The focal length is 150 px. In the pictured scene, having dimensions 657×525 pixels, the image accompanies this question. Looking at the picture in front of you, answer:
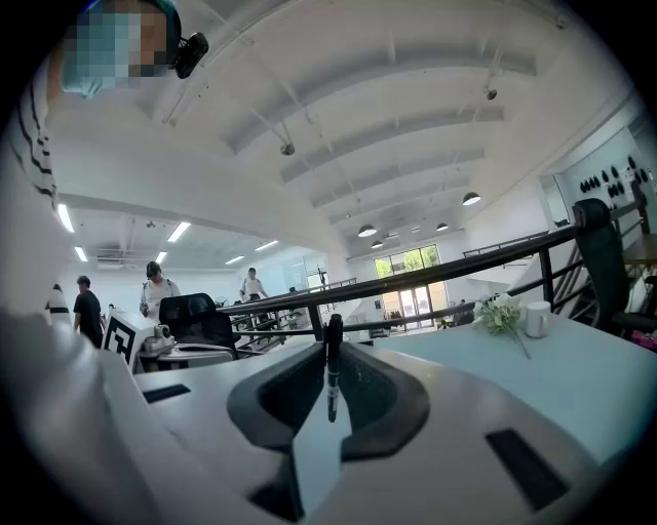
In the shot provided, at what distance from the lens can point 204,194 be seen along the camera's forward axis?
182.0 cm

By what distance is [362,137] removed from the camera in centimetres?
281.5

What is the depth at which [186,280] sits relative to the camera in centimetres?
427.0

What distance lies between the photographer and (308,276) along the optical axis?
5.748 m

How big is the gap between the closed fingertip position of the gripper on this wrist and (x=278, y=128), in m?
3.156

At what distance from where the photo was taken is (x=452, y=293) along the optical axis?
616.5 cm

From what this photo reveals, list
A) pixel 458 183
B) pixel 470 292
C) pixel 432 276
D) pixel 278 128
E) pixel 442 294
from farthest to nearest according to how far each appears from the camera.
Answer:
pixel 442 294, pixel 470 292, pixel 458 183, pixel 278 128, pixel 432 276

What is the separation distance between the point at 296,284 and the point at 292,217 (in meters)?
2.651

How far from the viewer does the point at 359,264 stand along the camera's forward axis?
702.2 cm

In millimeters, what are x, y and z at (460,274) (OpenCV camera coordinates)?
(645, 48, 634)

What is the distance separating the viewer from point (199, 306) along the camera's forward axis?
81.9 cm

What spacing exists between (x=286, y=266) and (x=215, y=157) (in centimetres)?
424.0

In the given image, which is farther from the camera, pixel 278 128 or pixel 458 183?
pixel 458 183

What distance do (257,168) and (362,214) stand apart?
414.9 cm

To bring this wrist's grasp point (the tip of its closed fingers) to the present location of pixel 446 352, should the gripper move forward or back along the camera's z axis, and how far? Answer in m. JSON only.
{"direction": "forward", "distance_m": 0.300}

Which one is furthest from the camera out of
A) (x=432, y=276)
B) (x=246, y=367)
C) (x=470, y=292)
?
(x=470, y=292)

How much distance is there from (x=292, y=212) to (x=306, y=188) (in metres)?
0.959

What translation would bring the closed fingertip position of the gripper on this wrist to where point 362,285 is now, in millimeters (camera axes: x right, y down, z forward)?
(177, 57, 686)

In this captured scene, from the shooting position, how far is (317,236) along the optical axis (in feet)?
16.184

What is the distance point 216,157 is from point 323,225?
4.011 metres

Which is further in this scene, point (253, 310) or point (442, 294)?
point (442, 294)

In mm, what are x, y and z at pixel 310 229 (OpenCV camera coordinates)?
(-601, -1085, 4630)

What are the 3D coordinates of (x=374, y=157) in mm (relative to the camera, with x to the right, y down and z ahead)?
(1122, -2747, 3415)

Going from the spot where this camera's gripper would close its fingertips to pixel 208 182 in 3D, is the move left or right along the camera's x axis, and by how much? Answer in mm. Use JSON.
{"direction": "left", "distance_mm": 1895}

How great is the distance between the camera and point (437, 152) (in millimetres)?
3185

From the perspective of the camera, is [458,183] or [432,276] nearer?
[432,276]

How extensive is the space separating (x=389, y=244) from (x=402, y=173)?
3445 millimetres
